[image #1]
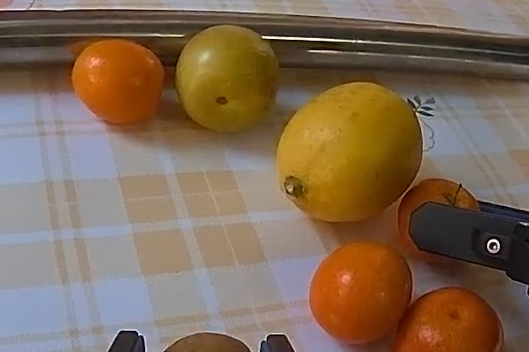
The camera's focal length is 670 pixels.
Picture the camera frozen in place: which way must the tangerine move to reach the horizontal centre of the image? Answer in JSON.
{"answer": "right"}
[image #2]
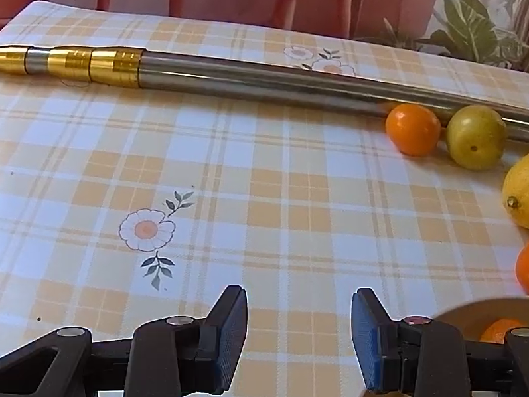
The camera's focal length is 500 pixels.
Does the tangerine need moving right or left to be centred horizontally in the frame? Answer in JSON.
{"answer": "left"}
